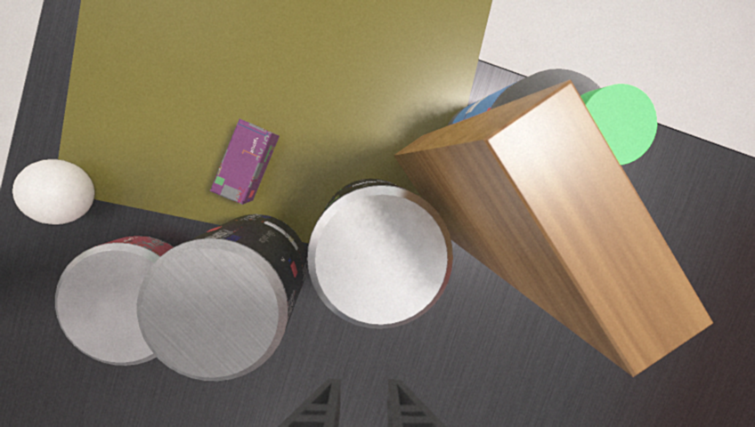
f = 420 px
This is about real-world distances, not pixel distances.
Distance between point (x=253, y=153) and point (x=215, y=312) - 11.1 centimetres
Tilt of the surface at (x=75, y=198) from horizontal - 63 degrees
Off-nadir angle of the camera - 8 degrees
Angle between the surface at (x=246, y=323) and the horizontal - 0 degrees
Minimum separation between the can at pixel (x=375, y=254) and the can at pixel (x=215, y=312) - 1.4 centimetres
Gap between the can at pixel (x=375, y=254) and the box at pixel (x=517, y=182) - 0.8 centimetres
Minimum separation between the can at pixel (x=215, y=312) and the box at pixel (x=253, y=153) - 1.0 centimetres
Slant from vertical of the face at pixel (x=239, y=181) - 90 degrees
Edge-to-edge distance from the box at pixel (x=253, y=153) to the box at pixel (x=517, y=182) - 8.4 centimetres
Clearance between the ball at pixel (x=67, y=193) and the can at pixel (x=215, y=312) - 7.9 centimetres
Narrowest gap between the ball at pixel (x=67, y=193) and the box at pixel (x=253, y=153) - 8.2 centimetres
